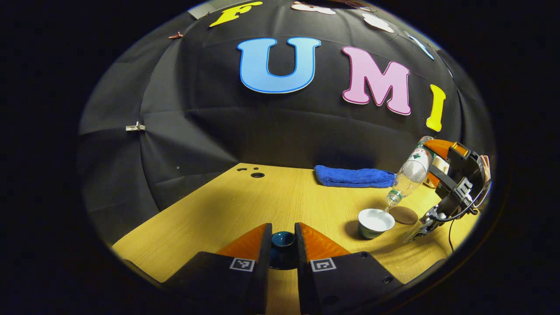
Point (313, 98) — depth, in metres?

approximately 0.455 metres

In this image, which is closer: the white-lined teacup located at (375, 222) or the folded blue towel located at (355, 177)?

the white-lined teacup

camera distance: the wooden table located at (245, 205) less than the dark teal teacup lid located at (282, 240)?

nope

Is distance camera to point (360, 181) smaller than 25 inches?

yep

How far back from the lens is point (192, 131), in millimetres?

approximately 544 millimetres

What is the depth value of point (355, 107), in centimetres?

approximately 43.9 centimetres

